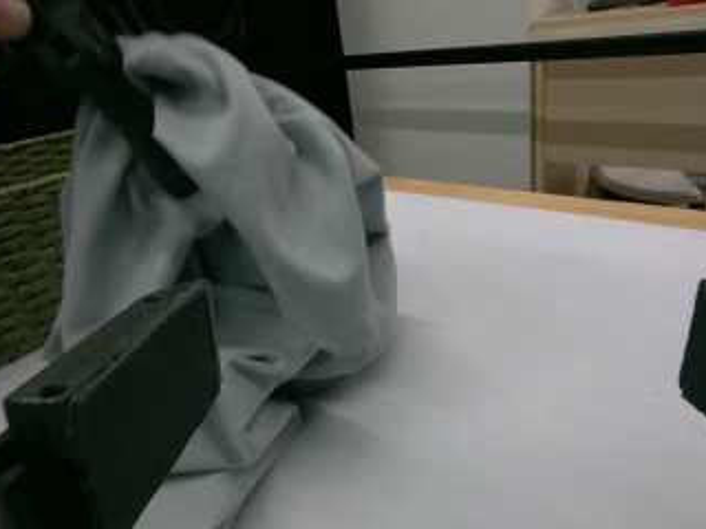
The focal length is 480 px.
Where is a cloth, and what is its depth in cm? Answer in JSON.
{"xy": [281, 230], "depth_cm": 21.0}
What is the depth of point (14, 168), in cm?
53.4
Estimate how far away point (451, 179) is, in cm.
176.9
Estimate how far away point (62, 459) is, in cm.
5.6
